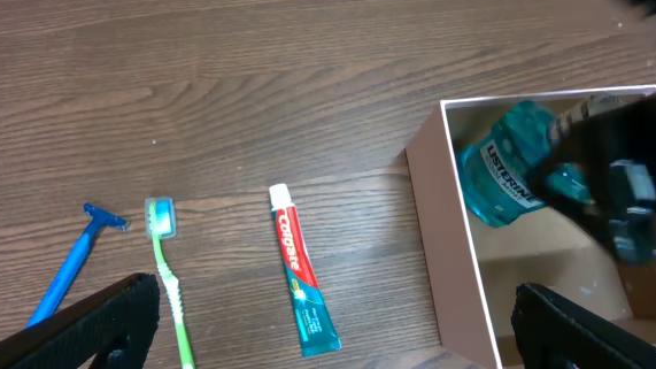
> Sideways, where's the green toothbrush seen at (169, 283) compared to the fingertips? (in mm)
The lateral offset of the green toothbrush seen at (169, 283) from the gripper fingertips is 139 millimeters left.
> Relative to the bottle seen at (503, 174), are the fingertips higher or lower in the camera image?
The fingertips are lower in the camera image.
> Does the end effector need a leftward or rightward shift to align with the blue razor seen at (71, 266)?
With the gripper as reference, the blue razor seen at (71, 266) sits to the left.
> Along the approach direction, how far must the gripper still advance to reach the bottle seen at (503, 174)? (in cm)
Along the tool axis, the bottle seen at (503, 174) sits beyond the tool tip by 16.3 centimeters.
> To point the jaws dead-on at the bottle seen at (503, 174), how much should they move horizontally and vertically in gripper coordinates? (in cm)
To center the bottle seen at (503, 174) on the tool axis, the gripper moves 12.0 centimeters right and 5.1 centimeters down.
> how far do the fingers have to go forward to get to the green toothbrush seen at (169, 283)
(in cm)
In the pointing direction, the distance still to close between the jaws and the green toothbrush seen at (169, 283) is 16.6 centimeters.
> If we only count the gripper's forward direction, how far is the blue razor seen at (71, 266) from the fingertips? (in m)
Along where the gripper points, the separation between its tips and the blue razor seen at (71, 266) is 0.165 meters.
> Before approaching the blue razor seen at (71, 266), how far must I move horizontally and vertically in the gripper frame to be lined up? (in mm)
The in-plane displacement from the gripper axis to the blue razor seen at (71, 266) amounts to 217 millimeters left and 138 millimeters down.
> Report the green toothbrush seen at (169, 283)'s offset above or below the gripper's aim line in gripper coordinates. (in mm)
The up/down offset of the green toothbrush seen at (169, 283) from the tool axis, in the gripper's own frame, is 157 millimeters down.
